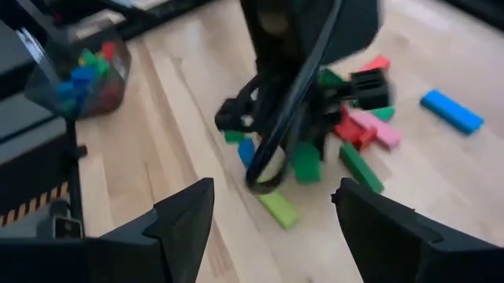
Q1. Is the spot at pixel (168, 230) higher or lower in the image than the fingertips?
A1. lower

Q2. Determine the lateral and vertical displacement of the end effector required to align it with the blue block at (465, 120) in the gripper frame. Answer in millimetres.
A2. right by 267 millimeters / down by 33 millimeters

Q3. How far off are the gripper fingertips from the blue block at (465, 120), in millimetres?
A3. about 352 millimeters

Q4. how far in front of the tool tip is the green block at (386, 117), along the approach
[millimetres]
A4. about 256 millimeters

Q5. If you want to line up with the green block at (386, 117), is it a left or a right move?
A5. right

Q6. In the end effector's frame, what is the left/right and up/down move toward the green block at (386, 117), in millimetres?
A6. right by 177 millimeters / down by 36 millimeters

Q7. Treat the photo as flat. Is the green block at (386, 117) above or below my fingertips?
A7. above

